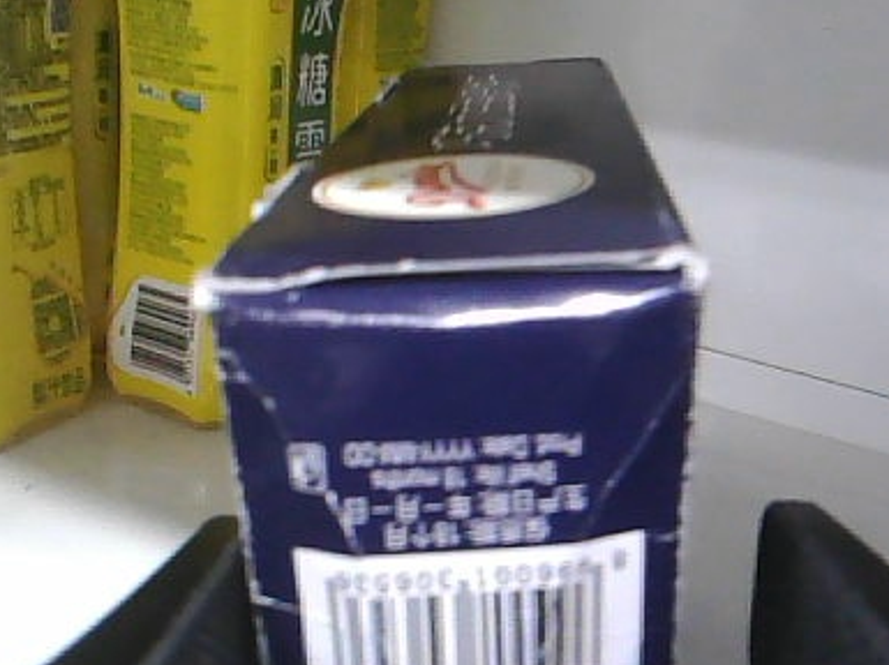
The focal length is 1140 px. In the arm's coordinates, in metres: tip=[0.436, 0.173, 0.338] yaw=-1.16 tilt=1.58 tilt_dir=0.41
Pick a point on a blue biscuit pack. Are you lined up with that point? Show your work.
Blue biscuit pack: at (453, 310)
Where the gripper would land, going straight down: (509, 597)
Offset right in the image ≈ -0.008 m
Offset up in the image ≈ -0.013 m, after correcting for the viewing angle (in raw pixels, the point is above the landing spot)
Image right, in the arm's axes = (cos(yaw), sin(yaw)) = (cos(-1.16), sin(-1.16)) = (0.399, -0.917)
Image up, in the arm's axes = (-sin(yaw), cos(yaw)) = (0.917, 0.399)
Move = offset right * image right + offset up * image up = -0.008 * (0.399, -0.917) + (-0.013) * (0.917, 0.399) = (-0.015, 0.002) m
New position = tip + move = (0.436, 0.173) + (-0.015, 0.002) = (0.421, 0.175) m
Distance to move = sqrt((-0.015)^2 + 0.002^2) = 0.015 m
Lined up (within 0.02 m)? 0.015 < 0.02, so yes
